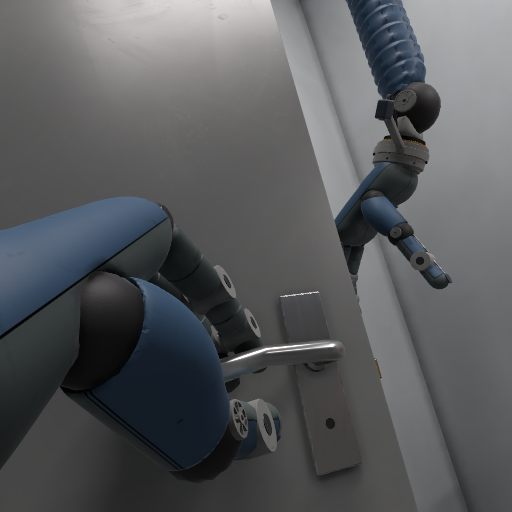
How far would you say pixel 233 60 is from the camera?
44.3 cm

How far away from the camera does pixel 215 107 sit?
40.7cm

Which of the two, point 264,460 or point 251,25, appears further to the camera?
point 251,25

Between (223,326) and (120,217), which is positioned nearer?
(120,217)

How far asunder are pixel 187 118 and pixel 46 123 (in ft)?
0.461

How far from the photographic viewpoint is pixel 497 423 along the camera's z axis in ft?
2.695

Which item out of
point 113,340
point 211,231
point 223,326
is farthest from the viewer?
point 211,231

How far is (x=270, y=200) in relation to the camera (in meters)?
0.375

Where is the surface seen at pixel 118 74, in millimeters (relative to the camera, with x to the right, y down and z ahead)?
(-154, -203, 393)

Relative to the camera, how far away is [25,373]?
7.9cm

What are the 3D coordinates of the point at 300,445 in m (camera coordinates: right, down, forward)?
(0.037, 0.156, 0.289)

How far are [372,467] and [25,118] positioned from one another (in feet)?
1.494

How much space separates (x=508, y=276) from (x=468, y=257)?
0.098 metres

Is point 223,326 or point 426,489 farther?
point 426,489

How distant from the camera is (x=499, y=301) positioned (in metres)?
0.838

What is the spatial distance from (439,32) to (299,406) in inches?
45.28

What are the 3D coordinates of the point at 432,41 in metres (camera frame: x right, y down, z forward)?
(0.512, -0.622, 1.018)

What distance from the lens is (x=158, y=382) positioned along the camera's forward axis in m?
0.115

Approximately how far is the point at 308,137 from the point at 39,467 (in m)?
0.402

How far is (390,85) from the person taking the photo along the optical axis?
57.4 cm

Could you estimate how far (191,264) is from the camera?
0.703 feet

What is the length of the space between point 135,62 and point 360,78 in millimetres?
1020

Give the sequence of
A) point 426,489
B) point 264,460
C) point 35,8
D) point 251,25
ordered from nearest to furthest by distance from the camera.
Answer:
point 264,460
point 35,8
point 251,25
point 426,489
